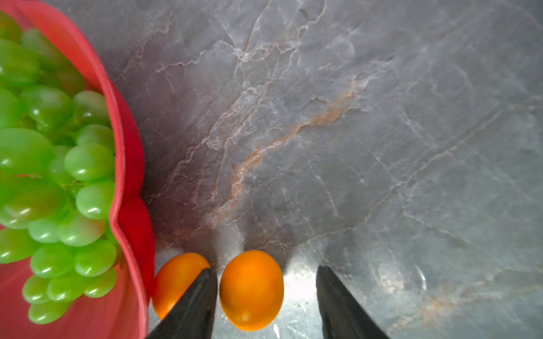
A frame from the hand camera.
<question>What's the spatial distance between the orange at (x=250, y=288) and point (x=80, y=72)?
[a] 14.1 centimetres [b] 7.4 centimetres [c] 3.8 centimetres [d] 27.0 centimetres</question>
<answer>a</answer>
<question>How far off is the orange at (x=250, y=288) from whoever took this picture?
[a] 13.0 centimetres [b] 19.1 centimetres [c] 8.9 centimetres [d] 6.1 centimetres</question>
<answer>c</answer>
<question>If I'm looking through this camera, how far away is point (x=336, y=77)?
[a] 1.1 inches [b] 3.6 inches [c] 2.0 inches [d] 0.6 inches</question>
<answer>b</answer>
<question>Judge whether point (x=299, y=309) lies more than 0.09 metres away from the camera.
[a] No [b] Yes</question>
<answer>b</answer>
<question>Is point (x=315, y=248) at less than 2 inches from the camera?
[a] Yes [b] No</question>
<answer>b</answer>
